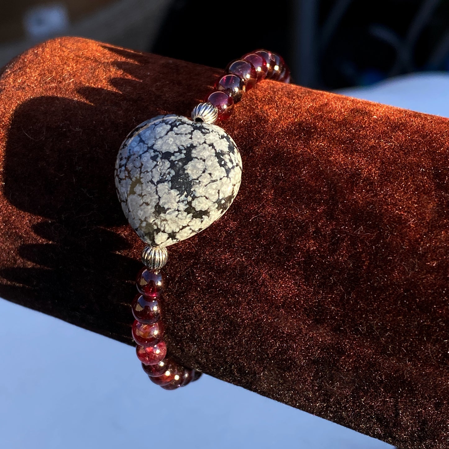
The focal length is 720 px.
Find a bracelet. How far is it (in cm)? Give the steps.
Pixel: (182, 195)
Edge pixels: (144, 370), (244, 55)
Span in pixels = √((244 − 144)² + (370 − 55)²) = 330 px
Physical span ≈ 6.3 cm
Distance from the camera = focal length × physical span ÷ span in pixels = 720 × 6.3 ÷ 330 = 13.7 cm
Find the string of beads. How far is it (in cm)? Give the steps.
Pixel: (158, 254)
Edge pixels: (145, 370), (258, 50)
Span in pixels = √((258 − 145)² + (370 − 50)²) = 339 px
Physical span ≈ 6.9 cm
Distance from the camera = focal length × physical span ÷ span in pixels = 720 × 6.9 ÷ 339 = 14.7 cm
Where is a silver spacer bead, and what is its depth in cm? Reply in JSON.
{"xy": [204, 113], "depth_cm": 14.2}
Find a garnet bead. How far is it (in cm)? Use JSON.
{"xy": [148, 333], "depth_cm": 14.3}
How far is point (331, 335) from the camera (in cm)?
13.8
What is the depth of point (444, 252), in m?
0.14
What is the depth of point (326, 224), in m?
0.14
